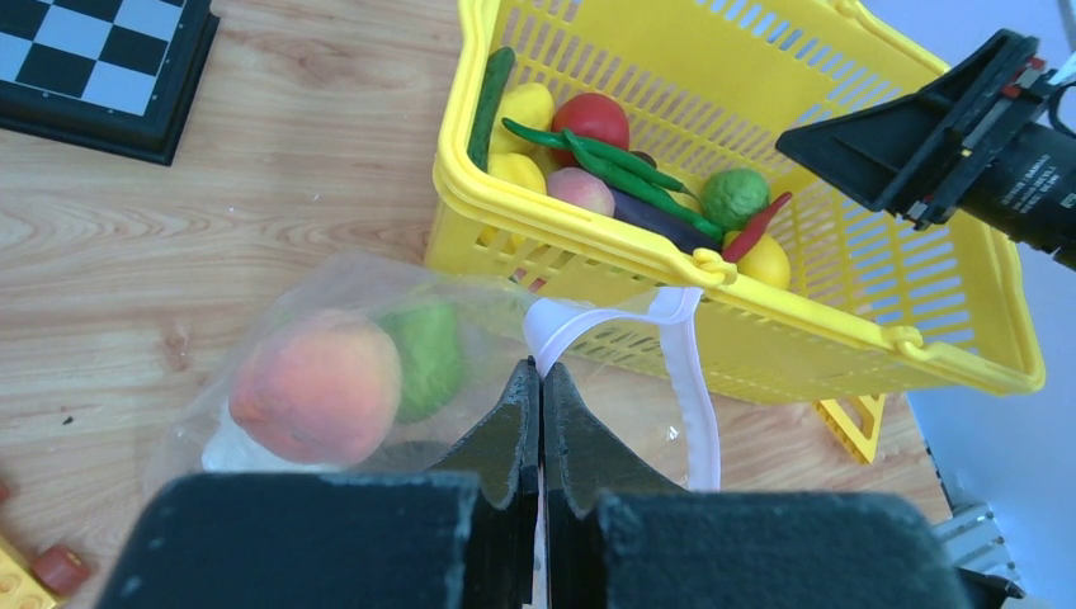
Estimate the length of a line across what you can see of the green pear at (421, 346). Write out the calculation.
Actual size ≈ 6.6 cm
Edges: (414, 306), (434, 412)
Apparent size = √((434 − 414)² + (412 − 306)²) = 108 px
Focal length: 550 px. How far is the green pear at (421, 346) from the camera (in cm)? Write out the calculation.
Depth = focal length × actual size / apparent size = 550 × 6.6 / 108 = 33.6 cm
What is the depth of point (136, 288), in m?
0.380
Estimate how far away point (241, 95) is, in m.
0.462
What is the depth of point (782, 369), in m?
0.424
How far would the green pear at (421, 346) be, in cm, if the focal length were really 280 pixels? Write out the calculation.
Depth = focal length × actual size / apparent size = 280 × 6.6 / 108 = 17.1 cm
